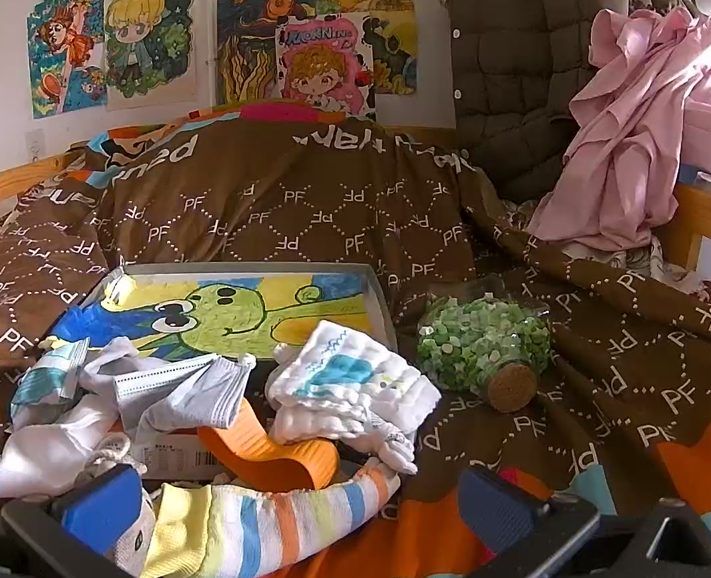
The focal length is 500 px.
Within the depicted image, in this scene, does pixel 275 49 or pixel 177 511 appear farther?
pixel 275 49

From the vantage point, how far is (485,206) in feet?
2.775

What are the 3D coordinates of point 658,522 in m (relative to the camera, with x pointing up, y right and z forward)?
(-0.039, 0.056, 0.069)

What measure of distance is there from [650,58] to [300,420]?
73.3 centimetres

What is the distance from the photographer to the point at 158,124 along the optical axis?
117.8cm

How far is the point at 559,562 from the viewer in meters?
0.065

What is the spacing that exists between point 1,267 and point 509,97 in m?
0.947

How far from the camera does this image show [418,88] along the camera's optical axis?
4.174ft

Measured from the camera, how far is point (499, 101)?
3.083 feet

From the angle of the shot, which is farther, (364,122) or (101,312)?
(364,122)

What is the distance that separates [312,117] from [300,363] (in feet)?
2.247

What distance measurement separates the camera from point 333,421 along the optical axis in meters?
0.337

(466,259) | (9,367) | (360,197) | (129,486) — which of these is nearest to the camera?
(129,486)

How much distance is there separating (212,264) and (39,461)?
1.360 ft

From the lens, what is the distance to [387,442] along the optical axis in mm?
323

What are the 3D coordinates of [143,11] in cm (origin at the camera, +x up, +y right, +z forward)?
(79.2, -55.1, 112.6)

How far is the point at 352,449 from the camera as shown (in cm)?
34.4

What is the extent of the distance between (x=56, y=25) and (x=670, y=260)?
1.561 m

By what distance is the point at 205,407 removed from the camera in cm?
29.8

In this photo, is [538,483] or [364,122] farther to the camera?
[364,122]

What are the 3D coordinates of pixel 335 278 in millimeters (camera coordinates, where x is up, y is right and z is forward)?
(15, -27, 680)

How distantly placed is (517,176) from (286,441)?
2.452 ft

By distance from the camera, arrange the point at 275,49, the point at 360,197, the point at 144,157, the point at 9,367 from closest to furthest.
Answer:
the point at 9,367 → the point at 360,197 → the point at 144,157 → the point at 275,49
